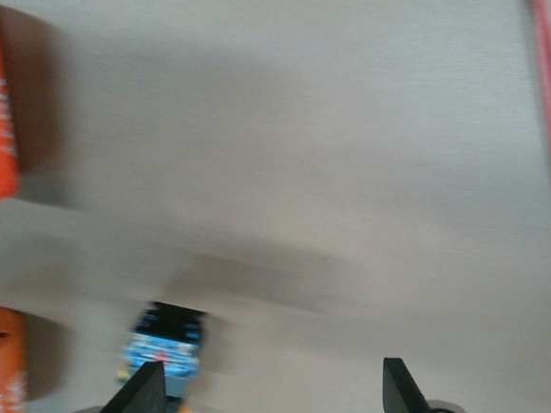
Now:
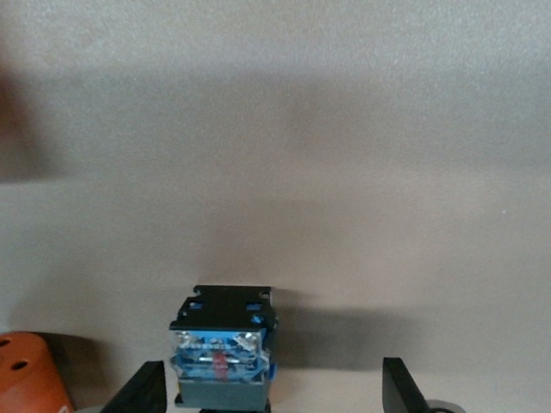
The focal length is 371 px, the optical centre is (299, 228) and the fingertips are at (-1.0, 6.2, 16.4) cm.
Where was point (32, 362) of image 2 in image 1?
[10, 334]
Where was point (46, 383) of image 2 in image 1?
[17, 351]
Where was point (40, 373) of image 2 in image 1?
[16, 343]
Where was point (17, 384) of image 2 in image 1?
out of view
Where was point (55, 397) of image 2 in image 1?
[20, 362]
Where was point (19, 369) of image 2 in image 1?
out of view
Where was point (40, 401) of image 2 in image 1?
[7, 364]
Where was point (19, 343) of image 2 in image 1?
[3, 317]
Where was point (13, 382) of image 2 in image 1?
out of view
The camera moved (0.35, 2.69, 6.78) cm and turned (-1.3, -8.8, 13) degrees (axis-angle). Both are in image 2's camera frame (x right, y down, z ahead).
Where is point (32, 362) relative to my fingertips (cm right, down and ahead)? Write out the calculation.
In image 1: (10, 334)
Lens distortion: small
With the camera's turn undone = (10, 334) rotated by (1.3, 8.8, -13) degrees = (120, 366)
Shift in x = 120 - 32 = 88 px
Pixels from centre = 120 - 299 = -179 px
Depth = (focal length * move right - pixels from centre * move ahead) / shift = (371 * 0.35 - (-179) * 6.78) / 88 = (129.85 - (-1213.62)) / 88 = 1343.47 / 88 = 15.3 cm
Right of the camera ≈ -11.2 cm
Down from the camera ≈ 5.6 cm
From the fingertips = (right, down, depth) - fingertips = (-11.2, 5.6, 15.3) - (-1.0, 6.2, 16.4) = (-10.2, -0.6, -1.1) cm
Between the fingers? no
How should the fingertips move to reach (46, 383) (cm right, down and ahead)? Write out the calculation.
In image 1: (17, 351)
Lens distortion: small
With the camera's turn undone = (17, 351) rotated by (1.3, 8.8, -13) degrees = (129, 380)
Shift in x = 129 - 46 = 83 px
Pixels from centre = 129 - 299 = -170 px
Depth = (focal length * move right - pixels from centre * move ahead) / shift = (371 * 0.35 - (-170) * 6.78) / 83 = (129.85 - (-1152.6)) / 83 = 1282.45 / 83 = 15.5 cm
Right of the camera ≈ -10.8 cm
Down from the camera ≈ 6.5 cm
From the fingertips = (right, down, depth) - fingertips = (-10.8, 6.5, 15.5) - (-1.0, 6.2, 16.4) = (-9.8, 0.3, -0.9) cm
Between the fingers? no
